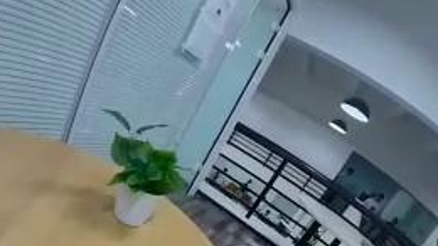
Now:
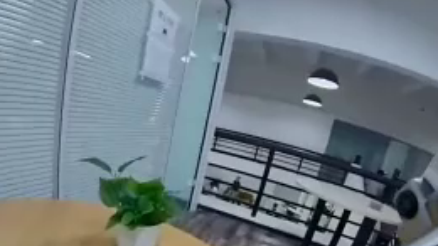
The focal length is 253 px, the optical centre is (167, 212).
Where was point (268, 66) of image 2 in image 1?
[307, 78]
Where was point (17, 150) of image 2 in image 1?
[40, 84]
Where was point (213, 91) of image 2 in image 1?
[246, 85]
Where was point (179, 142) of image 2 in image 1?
[198, 124]
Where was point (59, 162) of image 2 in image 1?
[78, 108]
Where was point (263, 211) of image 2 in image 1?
[258, 215]
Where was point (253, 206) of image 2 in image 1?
[250, 208]
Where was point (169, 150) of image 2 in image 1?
[186, 129]
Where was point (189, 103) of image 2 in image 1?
[220, 89]
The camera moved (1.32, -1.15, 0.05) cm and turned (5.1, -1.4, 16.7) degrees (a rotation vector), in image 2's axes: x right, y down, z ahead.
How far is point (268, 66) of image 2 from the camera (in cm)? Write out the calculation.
Same point in image 1: (307, 78)
Lens distortion: too large to triangulate
Estimated depth ≈ 373.6 cm
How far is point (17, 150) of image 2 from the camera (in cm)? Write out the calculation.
Same point in image 1: (40, 84)
Lens distortion: too large to triangulate
Estimated depth ≈ 83.9 cm
